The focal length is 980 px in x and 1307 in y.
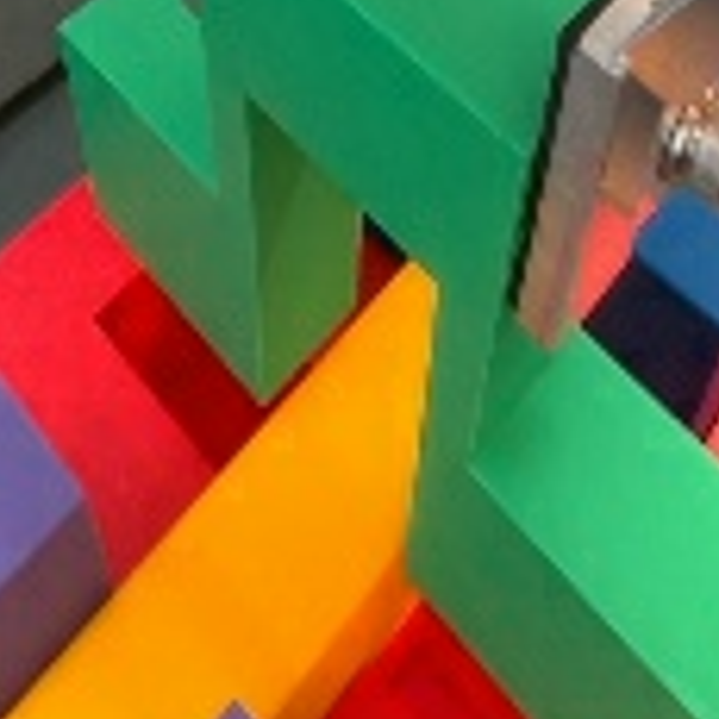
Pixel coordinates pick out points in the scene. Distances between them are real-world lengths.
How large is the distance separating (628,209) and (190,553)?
116mm

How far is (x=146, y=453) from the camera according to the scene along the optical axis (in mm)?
243

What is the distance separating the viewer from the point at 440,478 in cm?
17.4

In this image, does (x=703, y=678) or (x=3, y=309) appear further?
(x=3, y=309)

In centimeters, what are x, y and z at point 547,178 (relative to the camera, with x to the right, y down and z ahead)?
(2.3, -1.7, 11.9)

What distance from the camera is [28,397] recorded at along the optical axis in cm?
25.0

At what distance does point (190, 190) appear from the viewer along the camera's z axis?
0.20 meters

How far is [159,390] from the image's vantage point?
0.996 feet

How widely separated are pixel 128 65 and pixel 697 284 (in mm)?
123

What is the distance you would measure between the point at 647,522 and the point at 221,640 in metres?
0.08

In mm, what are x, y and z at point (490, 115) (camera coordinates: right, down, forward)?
(16, -22, 120)

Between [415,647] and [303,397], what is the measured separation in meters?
0.08

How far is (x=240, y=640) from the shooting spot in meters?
0.19

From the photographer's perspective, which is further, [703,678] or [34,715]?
[34,715]

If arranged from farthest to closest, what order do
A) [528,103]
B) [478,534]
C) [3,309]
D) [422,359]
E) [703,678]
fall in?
[3,309], [422,359], [478,534], [703,678], [528,103]

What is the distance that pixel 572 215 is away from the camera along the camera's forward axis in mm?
118

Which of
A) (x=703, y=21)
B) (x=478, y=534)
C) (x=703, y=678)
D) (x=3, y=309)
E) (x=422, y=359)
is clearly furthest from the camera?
(x=3, y=309)

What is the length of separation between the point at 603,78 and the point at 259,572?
0.12 m

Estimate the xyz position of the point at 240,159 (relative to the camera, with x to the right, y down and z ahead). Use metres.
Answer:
(-0.021, -0.027, 0.174)

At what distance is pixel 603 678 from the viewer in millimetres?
163

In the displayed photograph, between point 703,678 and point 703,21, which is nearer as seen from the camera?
point 703,21

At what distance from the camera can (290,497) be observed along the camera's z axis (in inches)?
8.13

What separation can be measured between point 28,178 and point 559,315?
0.895ft
